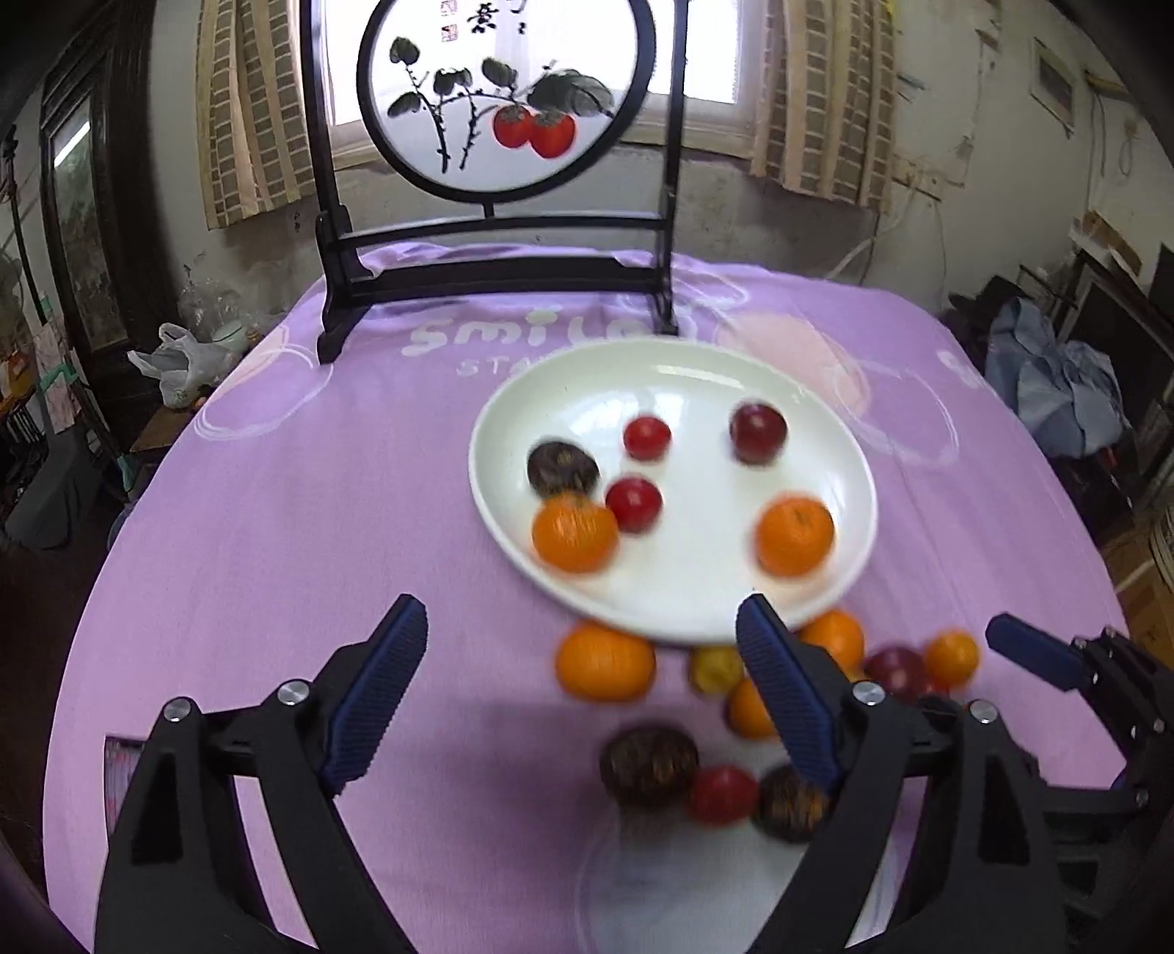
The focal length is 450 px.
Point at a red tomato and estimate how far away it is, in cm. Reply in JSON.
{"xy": [633, 498], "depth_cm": 23.7}
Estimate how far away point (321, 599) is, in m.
0.22
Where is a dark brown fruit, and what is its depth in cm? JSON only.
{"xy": [556, 468], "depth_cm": 25.7}
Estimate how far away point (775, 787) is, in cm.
14.7
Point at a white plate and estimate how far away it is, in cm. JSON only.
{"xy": [674, 584], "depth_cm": 23.0}
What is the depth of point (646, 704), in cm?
19.3
